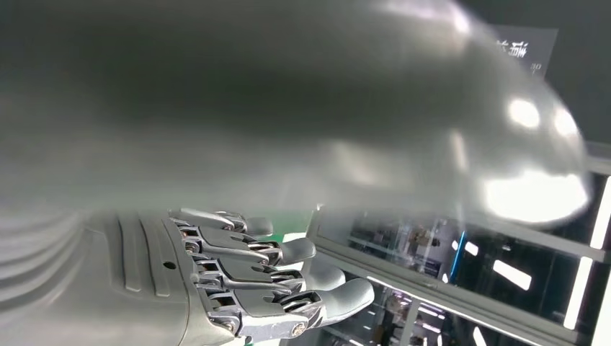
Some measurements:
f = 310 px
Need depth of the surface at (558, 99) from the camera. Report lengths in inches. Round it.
Approx. 10 inches.
